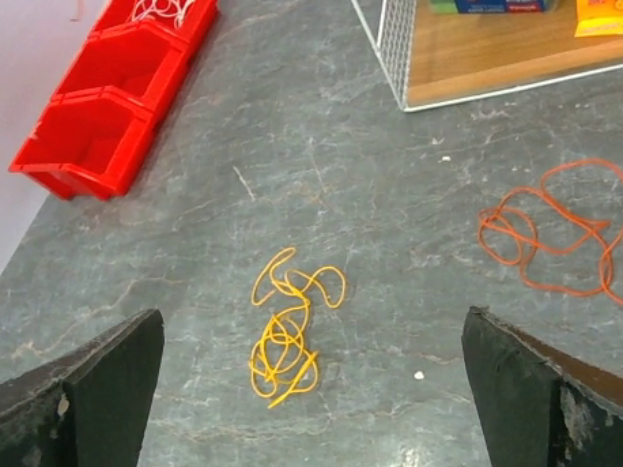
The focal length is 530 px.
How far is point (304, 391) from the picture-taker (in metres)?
0.44

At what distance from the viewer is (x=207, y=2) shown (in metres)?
0.78

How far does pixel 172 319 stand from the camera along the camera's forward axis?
21.66 inches

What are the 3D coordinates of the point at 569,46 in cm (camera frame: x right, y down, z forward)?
(22.9, -16.5, 47.3)

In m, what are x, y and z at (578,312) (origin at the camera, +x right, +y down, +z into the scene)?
(0.189, 0.056, 0.369)

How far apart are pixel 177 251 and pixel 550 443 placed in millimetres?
542

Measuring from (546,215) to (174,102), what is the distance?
0.54 meters

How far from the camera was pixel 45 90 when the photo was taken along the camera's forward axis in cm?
85.9

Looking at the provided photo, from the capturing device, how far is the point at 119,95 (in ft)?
2.27

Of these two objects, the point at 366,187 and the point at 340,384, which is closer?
the point at 340,384

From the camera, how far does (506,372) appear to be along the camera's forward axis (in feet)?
0.38

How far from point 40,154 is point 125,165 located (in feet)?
0.55

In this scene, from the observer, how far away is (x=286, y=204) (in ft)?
1.82

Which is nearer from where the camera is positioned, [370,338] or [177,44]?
[370,338]

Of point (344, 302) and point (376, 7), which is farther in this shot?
point (376, 7)

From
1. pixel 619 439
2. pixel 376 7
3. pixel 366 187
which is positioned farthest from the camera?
pixel 376 7

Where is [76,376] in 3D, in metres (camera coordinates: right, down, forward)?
(-0.043, 0.027, 0.097)

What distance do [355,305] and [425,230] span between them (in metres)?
0.09

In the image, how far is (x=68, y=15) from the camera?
0.88m

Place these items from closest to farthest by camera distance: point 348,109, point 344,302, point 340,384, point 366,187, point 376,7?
point 340,384 < point 344,302 < point 366,187 < point 348,109 < point 376,7

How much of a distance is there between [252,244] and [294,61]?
10.24 inches

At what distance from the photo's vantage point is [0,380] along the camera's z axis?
634 mm

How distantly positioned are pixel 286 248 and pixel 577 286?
0.26 metres
